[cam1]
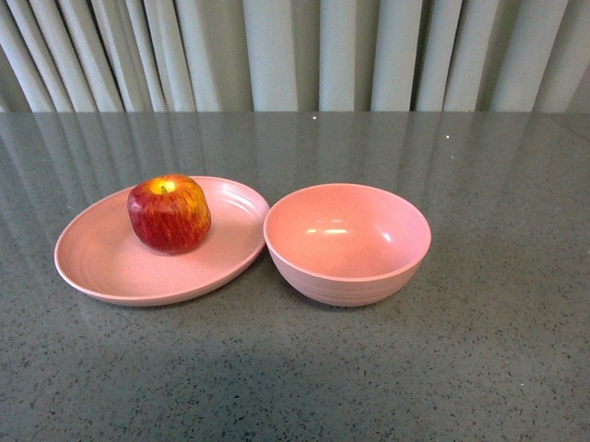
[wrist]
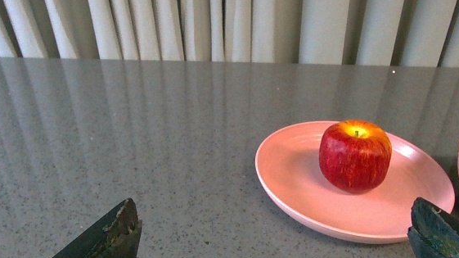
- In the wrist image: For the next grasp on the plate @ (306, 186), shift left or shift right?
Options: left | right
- right
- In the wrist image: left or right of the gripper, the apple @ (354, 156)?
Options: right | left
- right
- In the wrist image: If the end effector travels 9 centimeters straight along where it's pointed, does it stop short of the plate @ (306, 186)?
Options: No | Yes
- Yes
